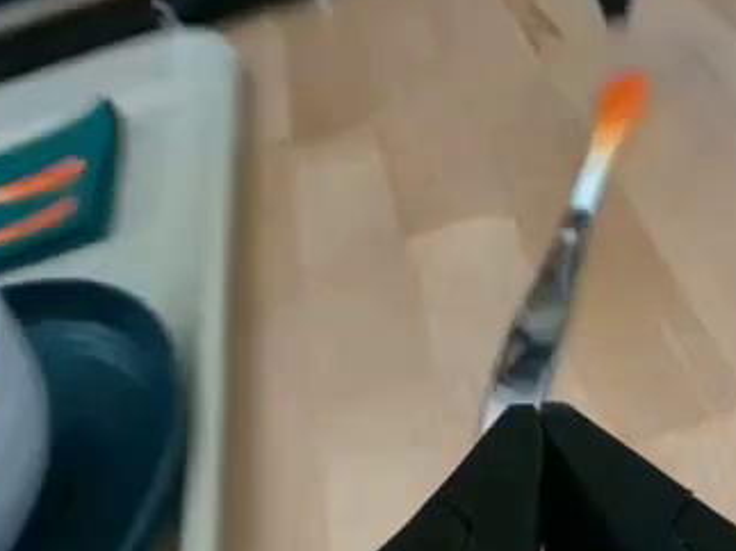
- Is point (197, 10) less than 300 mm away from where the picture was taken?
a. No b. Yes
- a.
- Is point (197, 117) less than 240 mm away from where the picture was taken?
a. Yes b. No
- b.
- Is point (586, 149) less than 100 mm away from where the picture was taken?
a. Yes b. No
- b.
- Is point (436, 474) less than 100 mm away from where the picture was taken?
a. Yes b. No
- b.
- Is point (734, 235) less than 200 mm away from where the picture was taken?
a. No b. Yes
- a.
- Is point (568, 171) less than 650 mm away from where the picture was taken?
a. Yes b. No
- a.
